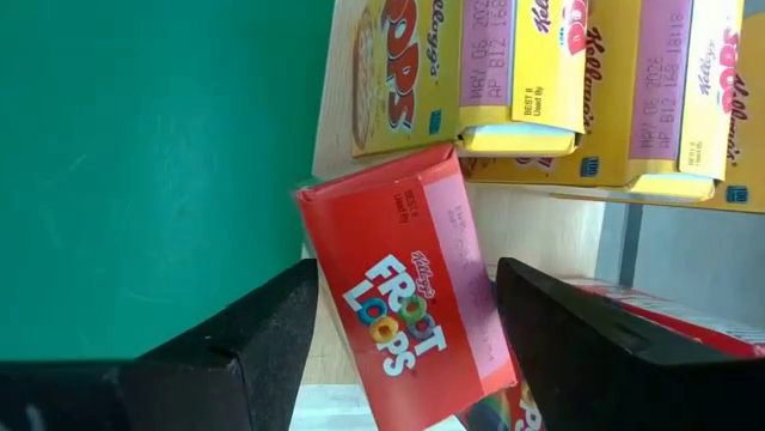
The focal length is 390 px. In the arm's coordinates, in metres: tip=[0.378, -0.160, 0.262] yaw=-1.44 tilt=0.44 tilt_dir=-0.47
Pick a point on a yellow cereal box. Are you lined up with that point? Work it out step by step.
Yellow cereal box: at (662, 42)
Going straight down, the gripper lands at: (419, 280)
Gap right in the picture ≈ 0.067 m
Gap up in the picture ≈ 0.068 m
Picture right, in the arm's axes = (cos(yaw), sin(yaw)) = (cos(-1.44), sin(-1.44)) = (0.130, -0.991)
Picture up, in the arm's axes = (-sin(yaw), cos(yaw)) = (0.991, 0.130)
Move = gap right * picture right + gap up * picture up = 0.067 * (0.130, -0.991) + 0.068 * (0.991, 0.130) = (0.076, -0.058) m
New position = tip + move = (0.378, -0.160) + (0.076, -0.058) = (0.454, -0.218) m
Length of the move = sqrt(0.076^2 + (-0.058)^2) = 0.096 m
Lined up (within 0.02 m)? 0.096 >= 0.02, so no
